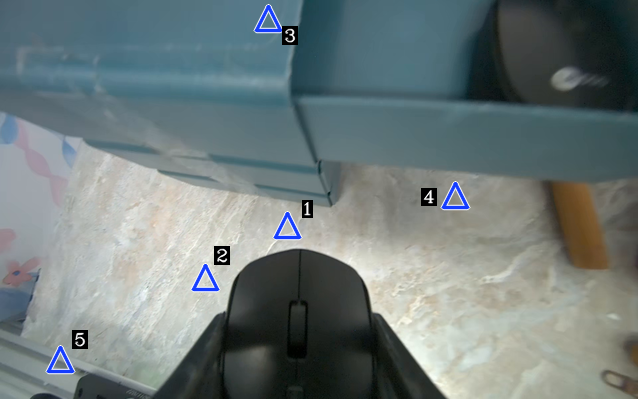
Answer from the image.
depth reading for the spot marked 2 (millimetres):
305
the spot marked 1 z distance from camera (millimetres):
296
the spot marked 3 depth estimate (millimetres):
77
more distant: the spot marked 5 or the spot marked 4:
spot marked 5
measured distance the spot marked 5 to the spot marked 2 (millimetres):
255
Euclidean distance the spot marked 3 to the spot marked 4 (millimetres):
271
